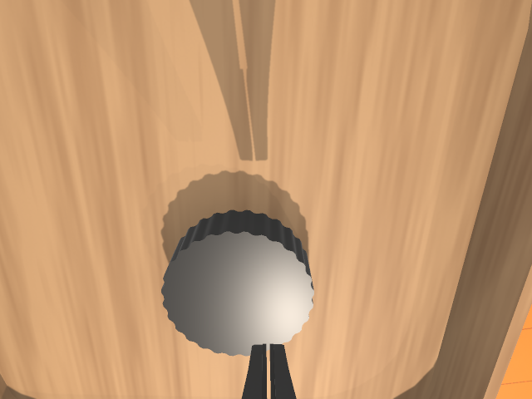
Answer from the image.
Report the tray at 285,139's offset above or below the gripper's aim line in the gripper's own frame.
up by 5.4 cm
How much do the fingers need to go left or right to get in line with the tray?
right by 0.7 cm
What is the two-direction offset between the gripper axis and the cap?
left by 1.1 cm / up by 0.2 cm
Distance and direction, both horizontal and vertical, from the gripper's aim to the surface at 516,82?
right by 8.5 cm / up by 7.4 cm
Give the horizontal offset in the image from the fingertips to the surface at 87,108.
left by 6.4 cm
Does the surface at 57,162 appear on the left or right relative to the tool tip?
left
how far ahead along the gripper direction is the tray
4.7 cm
